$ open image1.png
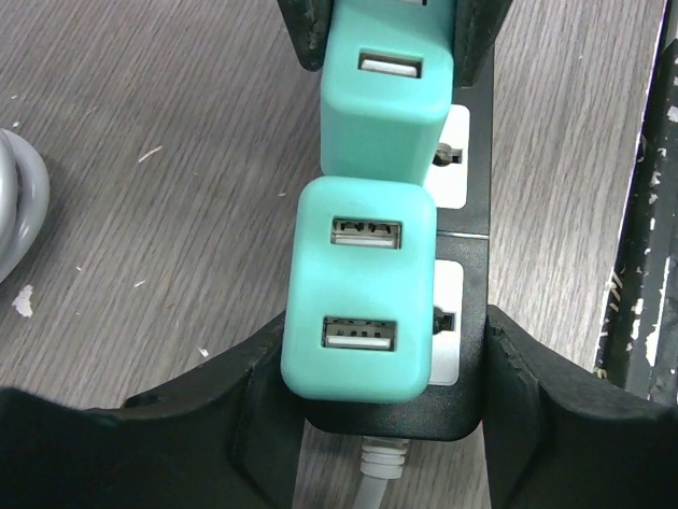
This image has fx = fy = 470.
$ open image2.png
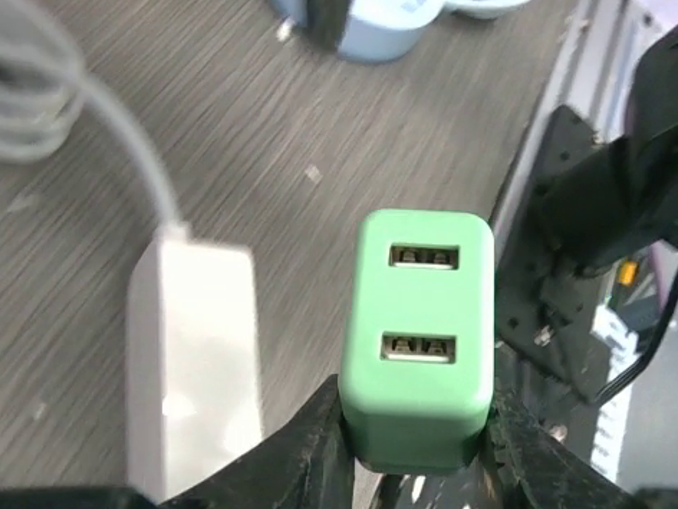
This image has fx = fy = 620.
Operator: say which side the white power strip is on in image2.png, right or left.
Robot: left
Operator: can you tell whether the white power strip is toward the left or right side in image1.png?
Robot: right
